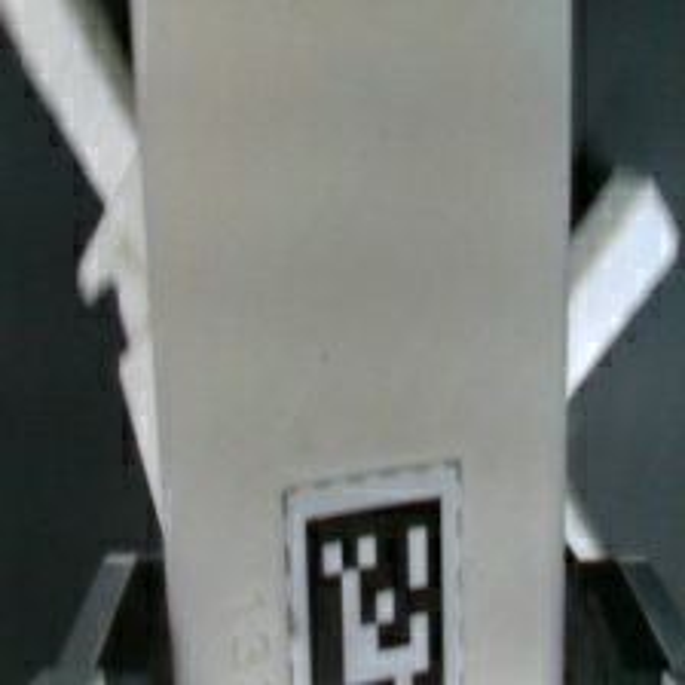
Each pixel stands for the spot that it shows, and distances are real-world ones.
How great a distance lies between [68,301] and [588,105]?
25.9 centimetres

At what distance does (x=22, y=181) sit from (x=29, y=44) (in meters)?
0.045

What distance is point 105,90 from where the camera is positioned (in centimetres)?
21.8

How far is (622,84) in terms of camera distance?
0.220m

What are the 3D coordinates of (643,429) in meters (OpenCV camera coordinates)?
(0.149, 0.026, 0.244)

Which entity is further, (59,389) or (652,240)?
(59,389)

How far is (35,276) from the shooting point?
0.812 feet

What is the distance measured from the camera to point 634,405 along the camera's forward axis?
0.794ft

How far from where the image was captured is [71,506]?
0.265 m

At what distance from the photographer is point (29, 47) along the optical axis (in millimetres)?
215

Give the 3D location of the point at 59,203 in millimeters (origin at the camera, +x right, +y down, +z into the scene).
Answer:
(-143, -38, 242)

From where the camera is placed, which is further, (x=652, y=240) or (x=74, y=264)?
(x=74, y=264)

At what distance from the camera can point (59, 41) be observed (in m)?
0.214

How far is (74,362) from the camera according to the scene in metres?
0.253

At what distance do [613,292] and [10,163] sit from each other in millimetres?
285

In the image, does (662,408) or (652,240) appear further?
(662,408)

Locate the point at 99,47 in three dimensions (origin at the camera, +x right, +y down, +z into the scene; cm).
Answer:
(-11.2, -7.4, 22.0)

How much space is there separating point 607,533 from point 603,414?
3.7 cm

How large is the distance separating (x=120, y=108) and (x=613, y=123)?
0.224 metres

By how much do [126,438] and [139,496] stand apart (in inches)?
0.76

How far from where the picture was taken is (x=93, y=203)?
24.1 cm
